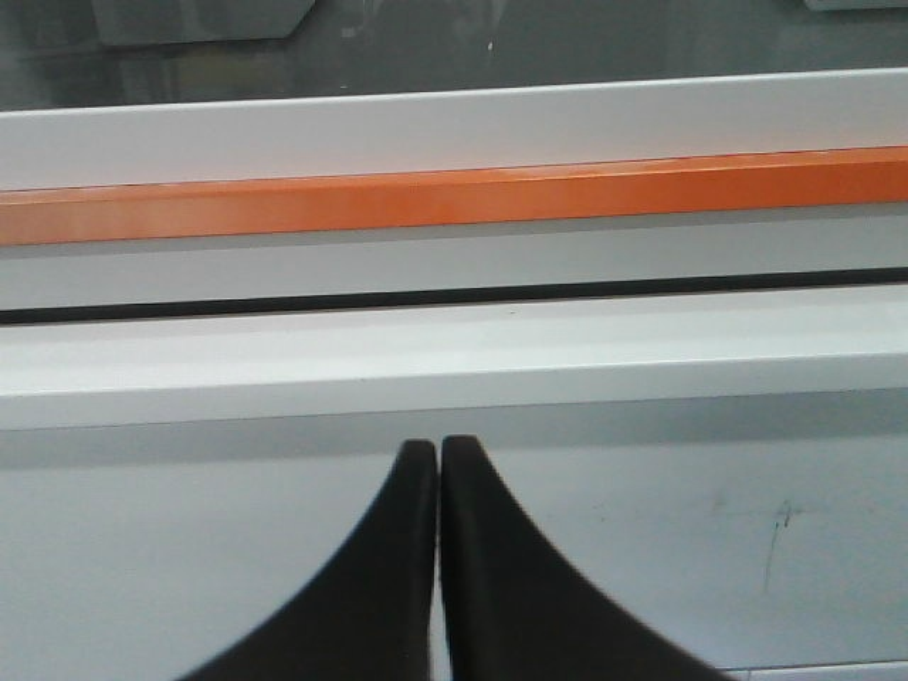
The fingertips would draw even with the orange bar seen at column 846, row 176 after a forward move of 21.8cm.
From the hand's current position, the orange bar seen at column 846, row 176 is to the right.
